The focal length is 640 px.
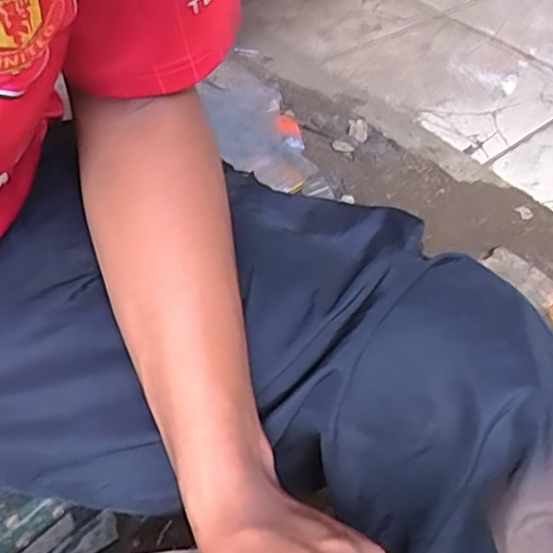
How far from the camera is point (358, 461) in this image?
46.0 cm

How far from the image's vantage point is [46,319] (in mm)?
398

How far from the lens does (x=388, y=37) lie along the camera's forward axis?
130.7 centimetres

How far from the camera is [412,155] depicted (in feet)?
3.46

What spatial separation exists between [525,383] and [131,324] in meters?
0.26

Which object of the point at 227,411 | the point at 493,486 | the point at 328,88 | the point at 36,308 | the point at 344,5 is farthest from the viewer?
the point at 344,5

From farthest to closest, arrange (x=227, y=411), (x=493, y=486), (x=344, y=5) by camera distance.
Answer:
1. (x=344, y=5)
2. (x=493, y=486)
3. (x=227, y=411)

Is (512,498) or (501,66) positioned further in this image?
(501,66)

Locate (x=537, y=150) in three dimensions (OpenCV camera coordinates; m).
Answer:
(0.441, -0.212, 1.051)

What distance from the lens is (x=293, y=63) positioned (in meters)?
1.21

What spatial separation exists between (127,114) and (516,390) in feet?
0.98

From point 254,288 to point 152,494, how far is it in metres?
0.15

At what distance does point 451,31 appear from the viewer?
132.9cm

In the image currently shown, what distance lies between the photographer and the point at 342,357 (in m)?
0.41

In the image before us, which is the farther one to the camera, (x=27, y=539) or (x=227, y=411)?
(x=27, y=539)

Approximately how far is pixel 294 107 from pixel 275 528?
35.60 inches

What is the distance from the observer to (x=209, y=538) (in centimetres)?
33.3

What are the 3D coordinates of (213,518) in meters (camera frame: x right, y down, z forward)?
(-0.032, 0.123, 0.337)

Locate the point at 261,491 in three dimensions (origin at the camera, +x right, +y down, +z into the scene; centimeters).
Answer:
(-0.8, 11.3, 34.9)

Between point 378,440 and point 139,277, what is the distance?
0.657 ft

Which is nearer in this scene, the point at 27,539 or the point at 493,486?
the point at 493,486

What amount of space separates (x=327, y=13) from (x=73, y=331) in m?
1.17

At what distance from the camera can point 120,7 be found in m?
0.30
